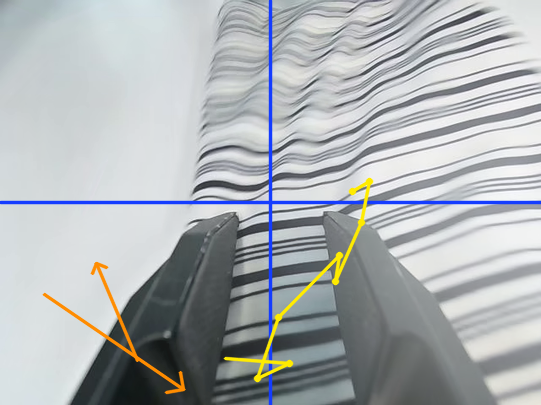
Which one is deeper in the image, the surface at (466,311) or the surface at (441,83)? The surface at (441,83).
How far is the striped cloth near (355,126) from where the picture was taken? About 123 mm.
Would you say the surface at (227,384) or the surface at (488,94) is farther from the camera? The surface at (488,94).
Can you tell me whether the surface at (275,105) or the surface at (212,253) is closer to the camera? The surface at (212,253).
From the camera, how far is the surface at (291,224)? About 101 mm.
